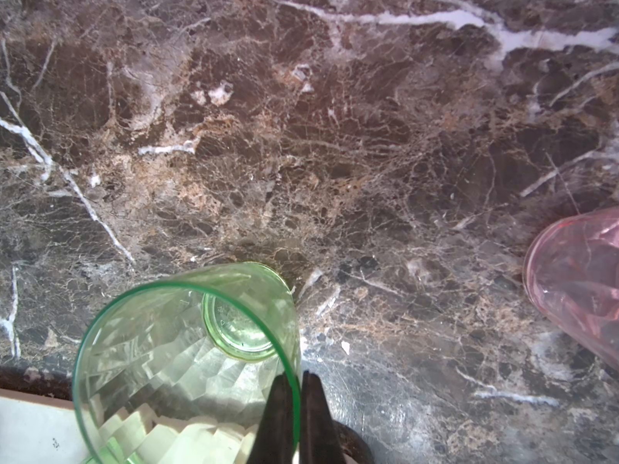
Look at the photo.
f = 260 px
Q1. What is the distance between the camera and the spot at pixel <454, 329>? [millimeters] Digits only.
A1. 167

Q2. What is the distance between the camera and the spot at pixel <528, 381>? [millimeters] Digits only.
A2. 166

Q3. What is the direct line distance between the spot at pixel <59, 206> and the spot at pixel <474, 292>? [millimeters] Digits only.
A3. 292

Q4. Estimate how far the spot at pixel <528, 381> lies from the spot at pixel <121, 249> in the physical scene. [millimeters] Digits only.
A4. 281

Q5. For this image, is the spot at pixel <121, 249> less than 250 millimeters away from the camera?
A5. Yes

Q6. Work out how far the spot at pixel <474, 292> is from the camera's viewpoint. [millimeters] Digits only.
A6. 165

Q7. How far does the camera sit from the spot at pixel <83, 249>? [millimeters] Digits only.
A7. 183

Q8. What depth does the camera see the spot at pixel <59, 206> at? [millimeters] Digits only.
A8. 182

